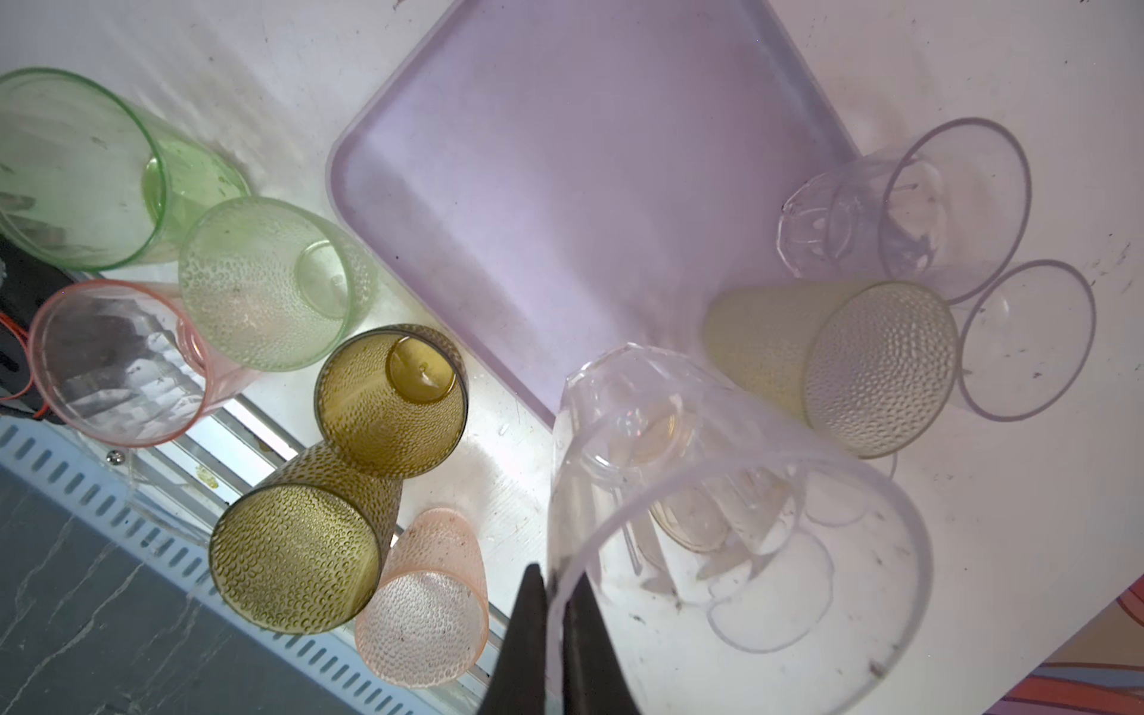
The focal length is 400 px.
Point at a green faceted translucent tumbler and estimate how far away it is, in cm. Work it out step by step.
Location: (276, 276)
Endpoints: (221, 351), (318, 216)
Size in pixels = √((318 - 221)² + (351 - 216)²) = 166 px
Actual size ≈ 7.5 cm
Distance = focal length × actual size / size in pixels = 400 × 7.5 / 166 = 18.1 cm
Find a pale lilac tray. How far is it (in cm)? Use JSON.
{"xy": [566, 172], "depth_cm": 25.4}
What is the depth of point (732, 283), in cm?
28.2
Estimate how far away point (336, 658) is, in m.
0.306
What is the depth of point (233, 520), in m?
0.191
